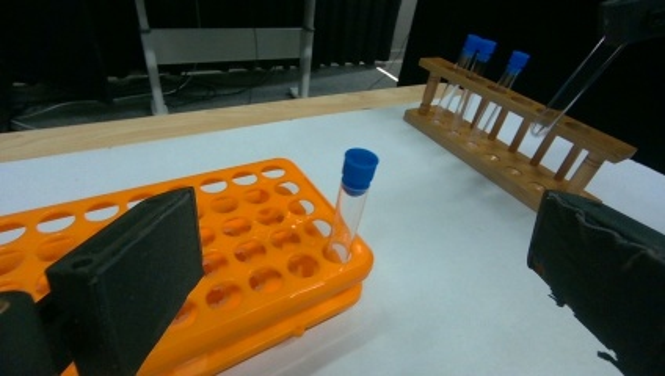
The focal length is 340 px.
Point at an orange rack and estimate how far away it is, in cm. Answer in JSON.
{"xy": [273, 287], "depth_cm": 18.0}
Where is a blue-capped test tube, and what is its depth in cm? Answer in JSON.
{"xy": [361, 160], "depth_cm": 15.9}
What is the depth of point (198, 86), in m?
1.89
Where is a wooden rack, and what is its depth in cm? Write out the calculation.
Pixel: (513, 169)
Endpoints: (493, 181), (531, 99)
Apparent size = sqrt((531 - 493)^2 + (181 - 99)^2) = 90 px
True size: about 9.3 cm
Distance from the camera = focal length * true size / apparent size = 340 * 9.3 / 90 = 35.1 cm
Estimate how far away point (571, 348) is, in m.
0.23
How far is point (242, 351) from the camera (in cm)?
17.5
